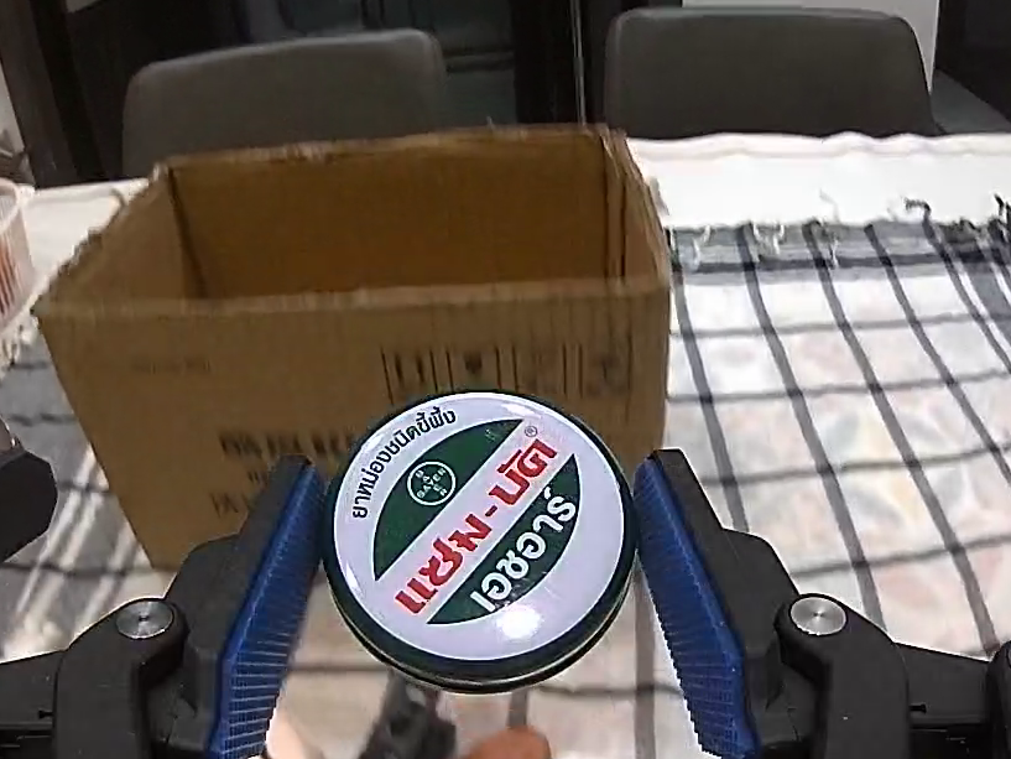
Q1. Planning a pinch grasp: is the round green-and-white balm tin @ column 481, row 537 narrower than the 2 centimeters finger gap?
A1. Nope.

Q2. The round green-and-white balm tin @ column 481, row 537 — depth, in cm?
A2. About 10.7 centimeters.

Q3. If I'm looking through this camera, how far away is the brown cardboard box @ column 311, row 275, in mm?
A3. About 398 millimeters.

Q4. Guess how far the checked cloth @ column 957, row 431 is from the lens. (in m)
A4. About 0.353 meters.

